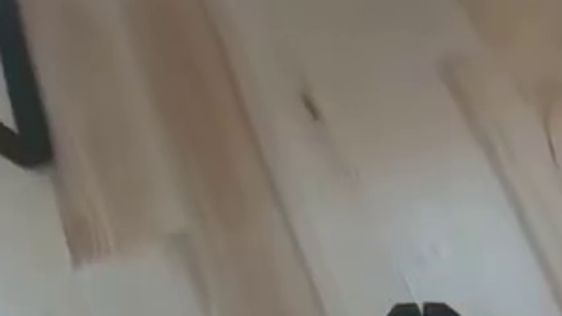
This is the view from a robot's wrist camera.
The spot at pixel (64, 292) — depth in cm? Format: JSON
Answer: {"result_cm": 22.3}
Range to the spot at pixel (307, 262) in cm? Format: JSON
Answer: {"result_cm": 21.4}
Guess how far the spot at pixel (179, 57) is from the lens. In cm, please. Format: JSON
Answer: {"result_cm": 25.5}
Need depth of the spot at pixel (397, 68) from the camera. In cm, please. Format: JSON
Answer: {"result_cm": 24.0}
